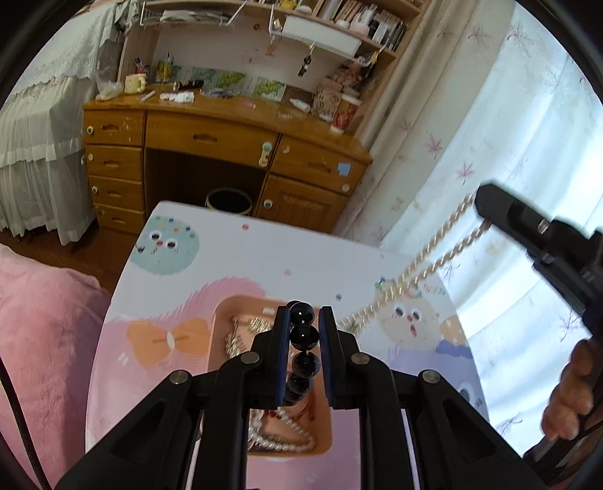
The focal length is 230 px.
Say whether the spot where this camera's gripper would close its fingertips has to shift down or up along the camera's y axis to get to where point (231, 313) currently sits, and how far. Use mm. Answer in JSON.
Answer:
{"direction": "down", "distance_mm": 36}

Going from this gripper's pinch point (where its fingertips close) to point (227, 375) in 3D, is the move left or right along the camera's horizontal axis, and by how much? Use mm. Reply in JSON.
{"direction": "left", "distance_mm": 24}

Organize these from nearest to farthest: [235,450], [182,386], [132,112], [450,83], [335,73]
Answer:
[235,450]
[182,386]
[450,83]
[132,112]
[335,73]

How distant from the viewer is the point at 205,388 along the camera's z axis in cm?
6.7

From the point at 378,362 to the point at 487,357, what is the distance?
493 millimetres

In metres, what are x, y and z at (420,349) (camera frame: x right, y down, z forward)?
(0.216, 0.168, 0.351)

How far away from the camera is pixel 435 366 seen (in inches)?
13.21

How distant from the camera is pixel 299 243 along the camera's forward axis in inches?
16.78

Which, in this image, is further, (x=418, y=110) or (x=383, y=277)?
(x=418, y=110)

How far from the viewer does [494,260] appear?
0.37m

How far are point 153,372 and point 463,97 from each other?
0.82m

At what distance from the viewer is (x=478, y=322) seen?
15.59 inches

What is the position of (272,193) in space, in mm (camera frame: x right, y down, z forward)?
(-106, -239, 862)

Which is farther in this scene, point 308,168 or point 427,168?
point 308,168

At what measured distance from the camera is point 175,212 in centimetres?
36.6

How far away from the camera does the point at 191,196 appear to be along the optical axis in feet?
4.09

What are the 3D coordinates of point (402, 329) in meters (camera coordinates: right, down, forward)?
(0.182, 0.131, 0.370)

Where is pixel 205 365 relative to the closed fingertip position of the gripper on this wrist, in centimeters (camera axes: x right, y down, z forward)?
(-10.9, 9.1, 10.0)

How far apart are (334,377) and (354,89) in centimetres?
124.7

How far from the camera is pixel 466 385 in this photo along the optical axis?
0.32 metres

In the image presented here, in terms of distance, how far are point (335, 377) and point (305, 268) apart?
1.036ft

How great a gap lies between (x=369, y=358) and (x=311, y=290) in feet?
0.93

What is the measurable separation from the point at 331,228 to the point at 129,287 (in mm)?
877

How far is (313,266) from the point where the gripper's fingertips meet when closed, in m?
0.27

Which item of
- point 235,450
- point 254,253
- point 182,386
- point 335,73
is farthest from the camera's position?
point 335,73

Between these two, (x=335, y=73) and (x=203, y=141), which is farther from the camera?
(x=335, y=73)

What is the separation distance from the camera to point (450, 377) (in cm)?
32.6
